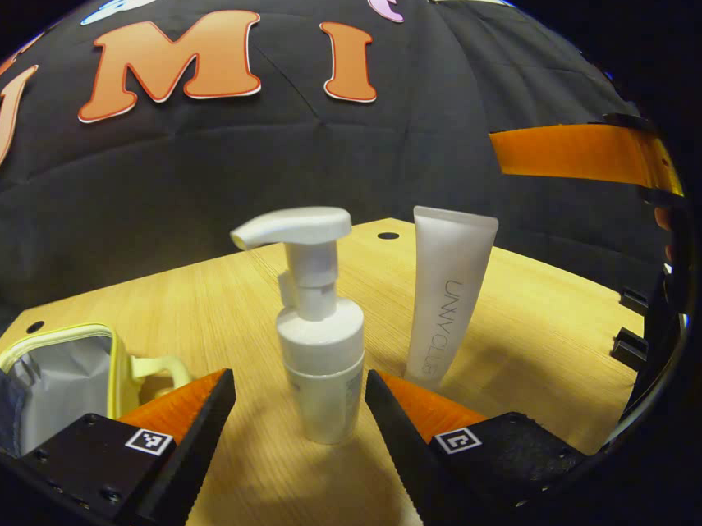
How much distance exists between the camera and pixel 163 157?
386mm

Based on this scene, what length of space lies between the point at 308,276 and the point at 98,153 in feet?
1.816

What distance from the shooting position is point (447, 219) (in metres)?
0.136

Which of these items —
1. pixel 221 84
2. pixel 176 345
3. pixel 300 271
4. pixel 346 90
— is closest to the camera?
pixel 300 271

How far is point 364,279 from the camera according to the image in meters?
0.441

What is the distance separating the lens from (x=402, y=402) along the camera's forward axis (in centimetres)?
10.5

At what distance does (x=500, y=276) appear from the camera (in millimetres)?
434

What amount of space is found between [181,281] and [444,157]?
762 mm

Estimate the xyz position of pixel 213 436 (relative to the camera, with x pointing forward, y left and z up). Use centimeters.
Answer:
(7.8, 5.5, -8.6)

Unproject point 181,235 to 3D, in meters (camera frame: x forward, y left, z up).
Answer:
(0.491, 0.369, 0.072)

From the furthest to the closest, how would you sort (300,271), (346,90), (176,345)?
1. (346,90)
2. (176,345)
3. (300,271)

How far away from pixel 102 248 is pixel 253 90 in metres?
0.515

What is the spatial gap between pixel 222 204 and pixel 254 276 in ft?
0.692

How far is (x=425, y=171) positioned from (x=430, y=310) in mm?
653

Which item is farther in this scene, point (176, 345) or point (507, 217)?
point (507, 217)

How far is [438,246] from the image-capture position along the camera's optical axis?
0.144 m

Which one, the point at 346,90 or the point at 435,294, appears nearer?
the point at 435,294

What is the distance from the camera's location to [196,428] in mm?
67

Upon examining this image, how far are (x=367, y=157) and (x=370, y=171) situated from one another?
47 mm

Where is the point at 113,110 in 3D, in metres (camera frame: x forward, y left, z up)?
(0.259, 0.426, 0.352)

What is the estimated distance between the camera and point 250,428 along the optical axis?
0.170 metres

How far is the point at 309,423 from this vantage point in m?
0.143

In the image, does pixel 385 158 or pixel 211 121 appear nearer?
pixel 211 121
